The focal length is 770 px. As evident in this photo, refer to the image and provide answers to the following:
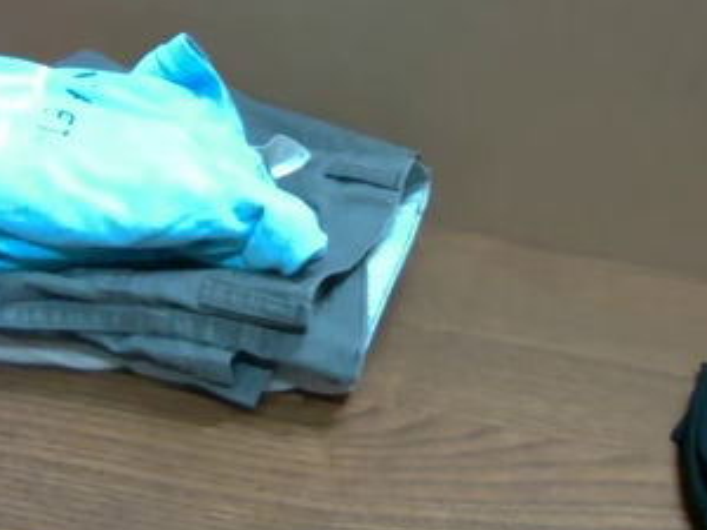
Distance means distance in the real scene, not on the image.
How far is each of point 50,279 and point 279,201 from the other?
4.15 inches

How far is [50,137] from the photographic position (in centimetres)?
38.9

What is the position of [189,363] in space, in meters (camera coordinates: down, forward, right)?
(0.046, 0.366, -0.073)

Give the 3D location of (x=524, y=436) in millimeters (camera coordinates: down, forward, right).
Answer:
(90, 390, 90)

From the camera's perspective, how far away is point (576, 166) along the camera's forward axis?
57.3cm

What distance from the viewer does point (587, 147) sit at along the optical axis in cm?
56.5

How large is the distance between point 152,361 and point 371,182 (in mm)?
172

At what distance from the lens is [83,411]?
37.9 cm

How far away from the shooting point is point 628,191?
57.4cm

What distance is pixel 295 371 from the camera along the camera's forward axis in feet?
1.202

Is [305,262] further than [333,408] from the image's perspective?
No

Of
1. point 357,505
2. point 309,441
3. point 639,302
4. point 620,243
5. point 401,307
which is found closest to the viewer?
point 357,505

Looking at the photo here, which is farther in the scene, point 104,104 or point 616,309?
point 616,309

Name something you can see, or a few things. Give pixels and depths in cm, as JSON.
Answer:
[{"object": "light blue shirt", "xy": [57, 149], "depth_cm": 37.8}, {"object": "grey folded garment", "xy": [333, 262], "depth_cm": 37.9}]

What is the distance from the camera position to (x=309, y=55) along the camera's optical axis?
58.2 cm

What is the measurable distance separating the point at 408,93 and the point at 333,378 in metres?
0.285

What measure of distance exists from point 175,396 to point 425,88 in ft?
0.982

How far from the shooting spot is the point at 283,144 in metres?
0.494
